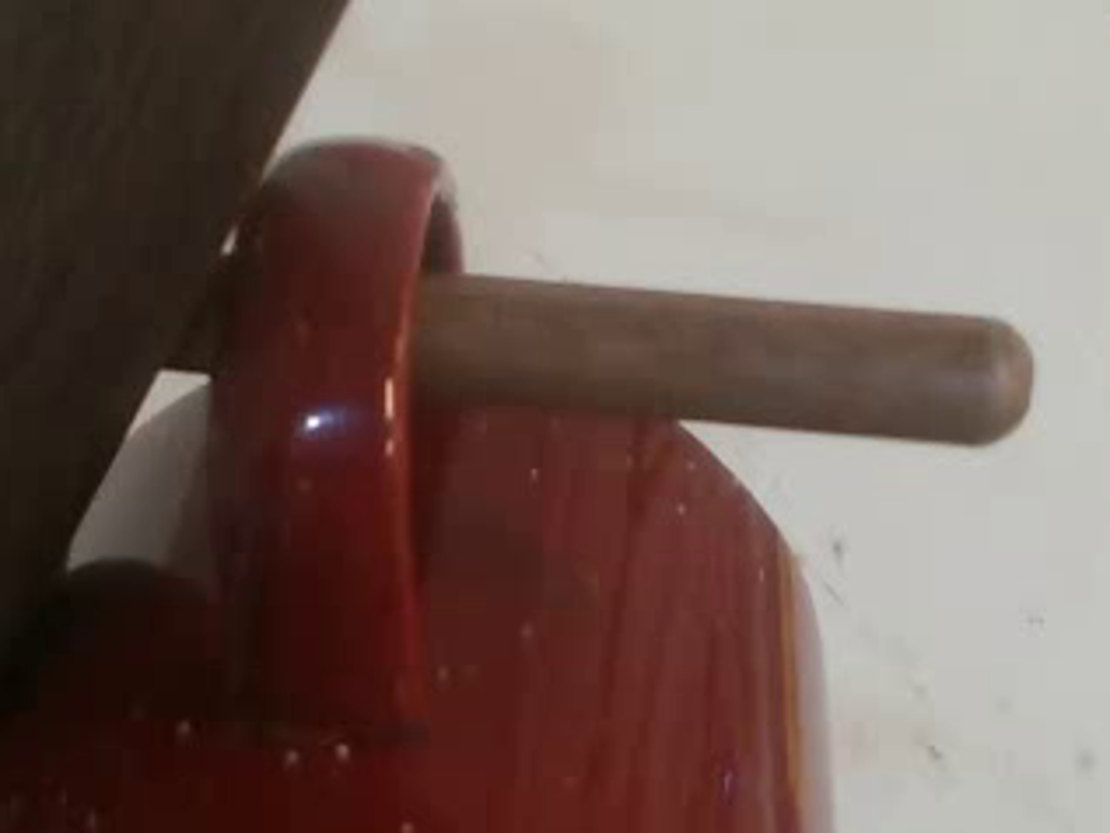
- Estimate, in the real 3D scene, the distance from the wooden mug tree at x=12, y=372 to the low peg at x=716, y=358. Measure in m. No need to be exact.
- roughly 0.05 metres
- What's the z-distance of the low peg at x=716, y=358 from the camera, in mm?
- The depth is 161 millimetres.
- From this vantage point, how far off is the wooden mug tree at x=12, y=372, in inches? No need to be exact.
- It's about 6 inches away.
